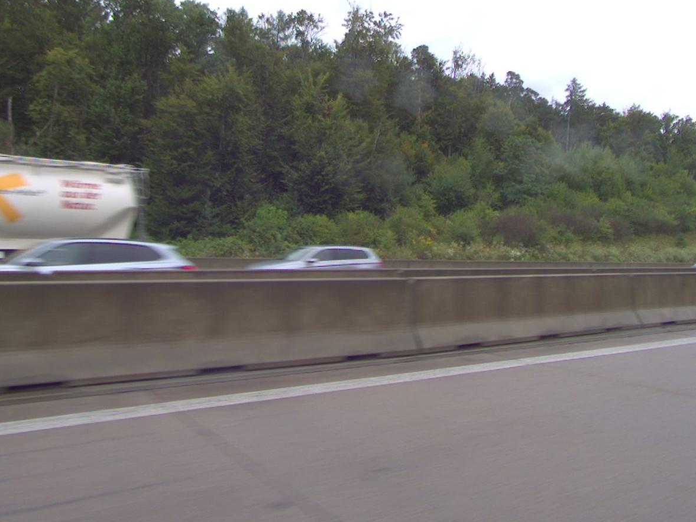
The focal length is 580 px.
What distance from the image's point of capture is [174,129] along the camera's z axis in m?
49.1

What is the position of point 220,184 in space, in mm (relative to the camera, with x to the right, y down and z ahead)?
(-11040, -6345, 49322)

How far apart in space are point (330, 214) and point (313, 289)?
4425 centimetres

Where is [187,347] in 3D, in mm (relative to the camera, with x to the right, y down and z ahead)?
(-1814, 943, 6440)

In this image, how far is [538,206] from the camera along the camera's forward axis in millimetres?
59233

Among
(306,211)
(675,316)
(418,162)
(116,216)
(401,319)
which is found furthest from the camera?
(418,162)

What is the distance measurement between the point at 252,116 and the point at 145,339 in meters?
49.3

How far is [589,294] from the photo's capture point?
37.3ft

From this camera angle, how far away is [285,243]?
4070 cm

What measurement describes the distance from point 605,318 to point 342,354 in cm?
621

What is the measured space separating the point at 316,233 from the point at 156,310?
37569mm

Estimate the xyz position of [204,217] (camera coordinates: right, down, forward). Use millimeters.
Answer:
(-12042, -3464, 47823)

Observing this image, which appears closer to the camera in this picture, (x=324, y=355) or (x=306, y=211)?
(x=324, y=355)

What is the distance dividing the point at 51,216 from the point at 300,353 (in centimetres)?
1170

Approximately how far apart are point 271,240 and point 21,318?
3420 cm

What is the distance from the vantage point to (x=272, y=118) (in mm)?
64388

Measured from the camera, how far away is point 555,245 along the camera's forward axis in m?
50.6

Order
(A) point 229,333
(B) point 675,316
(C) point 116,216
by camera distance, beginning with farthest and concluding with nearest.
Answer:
(C) point 116,216
(B) point 675,316
(A) point 229,333

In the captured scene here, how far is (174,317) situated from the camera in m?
6.37

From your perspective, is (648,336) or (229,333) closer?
(229,333)

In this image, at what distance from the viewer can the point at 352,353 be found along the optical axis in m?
7.74

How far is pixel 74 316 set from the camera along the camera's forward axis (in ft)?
18.7

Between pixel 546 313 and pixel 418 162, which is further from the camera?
pixel 418 162
